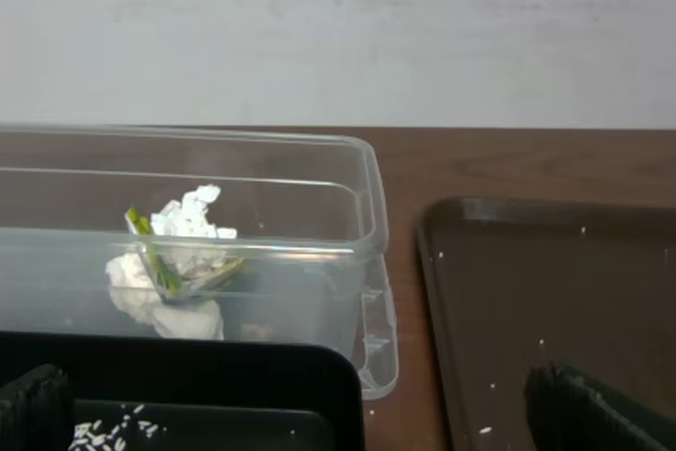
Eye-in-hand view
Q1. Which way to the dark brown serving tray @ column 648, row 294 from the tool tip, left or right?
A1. I'm going with right.

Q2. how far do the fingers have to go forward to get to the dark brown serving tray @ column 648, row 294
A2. Roughly 0.229m.

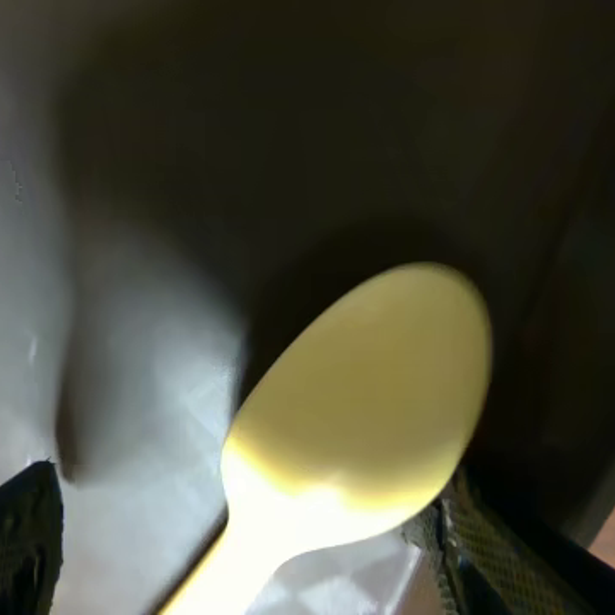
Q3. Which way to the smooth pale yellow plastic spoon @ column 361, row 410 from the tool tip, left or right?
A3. I'm going with right.

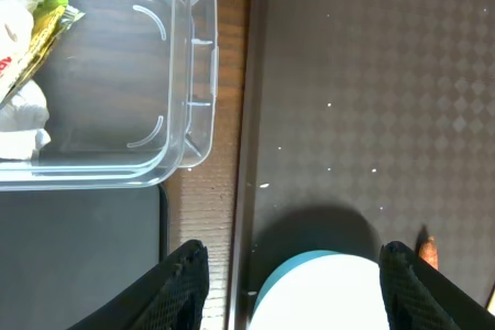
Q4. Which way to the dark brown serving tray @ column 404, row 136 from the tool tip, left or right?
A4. I'm going with right.

